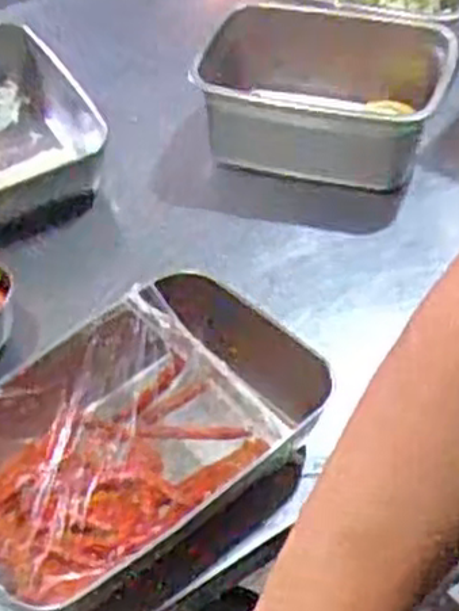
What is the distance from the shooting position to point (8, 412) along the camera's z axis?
0.540m

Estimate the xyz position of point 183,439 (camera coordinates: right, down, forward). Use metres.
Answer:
(-0.028, 0.083, 0.574)

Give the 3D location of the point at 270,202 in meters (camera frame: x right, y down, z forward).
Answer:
(0.032, -0.083, 0.785)

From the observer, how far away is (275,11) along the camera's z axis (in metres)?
0.789

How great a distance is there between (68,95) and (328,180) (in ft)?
0.760

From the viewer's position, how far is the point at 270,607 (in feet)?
1.161

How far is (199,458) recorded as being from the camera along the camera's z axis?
0.570 metres

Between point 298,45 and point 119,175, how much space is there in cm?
19.4

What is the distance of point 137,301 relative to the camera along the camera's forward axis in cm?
58.7

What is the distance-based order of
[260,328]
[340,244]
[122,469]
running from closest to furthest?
[122,469]
[260,328]
[340,244]

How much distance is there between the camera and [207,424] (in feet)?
1.876

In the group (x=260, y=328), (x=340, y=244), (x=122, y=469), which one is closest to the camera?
(x=122, y=469)

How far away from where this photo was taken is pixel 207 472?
54.9 centimetres

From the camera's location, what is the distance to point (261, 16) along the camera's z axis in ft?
2.603

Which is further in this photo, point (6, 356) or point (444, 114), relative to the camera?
point (444, 114)

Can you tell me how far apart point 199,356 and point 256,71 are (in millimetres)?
354

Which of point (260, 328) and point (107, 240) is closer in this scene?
point (260, 328)

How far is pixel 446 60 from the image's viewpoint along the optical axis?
758mm

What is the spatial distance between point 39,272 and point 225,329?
6.62 inches

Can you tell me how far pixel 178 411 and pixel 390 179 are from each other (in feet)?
0.900

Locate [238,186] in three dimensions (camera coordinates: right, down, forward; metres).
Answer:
(0.007, -0.096, 0.780)

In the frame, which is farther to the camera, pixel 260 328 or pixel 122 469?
pixel 260 328

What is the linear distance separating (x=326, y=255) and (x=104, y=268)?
0.539ft
